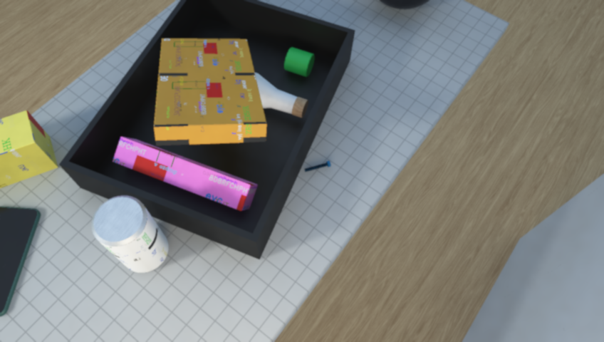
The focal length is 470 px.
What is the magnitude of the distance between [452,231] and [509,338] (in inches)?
20.34

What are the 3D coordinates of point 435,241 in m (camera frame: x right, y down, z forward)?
(0.402, 0.211, 1.402)

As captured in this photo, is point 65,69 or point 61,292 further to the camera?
point 65,69

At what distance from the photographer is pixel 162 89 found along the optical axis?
61.7 cm

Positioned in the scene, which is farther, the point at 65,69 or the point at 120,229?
the point at 65,69

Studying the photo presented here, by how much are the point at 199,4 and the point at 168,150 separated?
0.293 meters

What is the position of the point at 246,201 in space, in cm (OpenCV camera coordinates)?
(-7.9, 4.3, 66.9)

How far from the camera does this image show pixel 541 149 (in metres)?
1.562

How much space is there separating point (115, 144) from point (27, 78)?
1162mm

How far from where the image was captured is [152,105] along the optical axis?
0.785 meters

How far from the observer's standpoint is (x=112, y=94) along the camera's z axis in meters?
0.705

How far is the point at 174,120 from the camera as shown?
564 millimetres

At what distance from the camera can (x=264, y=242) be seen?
0.658m

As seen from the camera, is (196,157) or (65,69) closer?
(196,157)

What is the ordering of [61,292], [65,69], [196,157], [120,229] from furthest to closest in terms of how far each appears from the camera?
[65,69], [196,157], [61,292], [120,229]

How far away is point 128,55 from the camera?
0.838m

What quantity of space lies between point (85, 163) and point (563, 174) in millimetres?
1435

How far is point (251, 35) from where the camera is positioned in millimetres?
864

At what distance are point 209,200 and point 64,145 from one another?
0.259 meters

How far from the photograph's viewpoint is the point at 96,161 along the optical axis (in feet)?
2.342

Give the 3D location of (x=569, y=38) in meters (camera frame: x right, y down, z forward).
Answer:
(1.032, -0.510, 1.799)

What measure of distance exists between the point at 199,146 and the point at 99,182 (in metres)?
0.165

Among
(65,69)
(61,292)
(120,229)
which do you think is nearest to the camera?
(120,229)
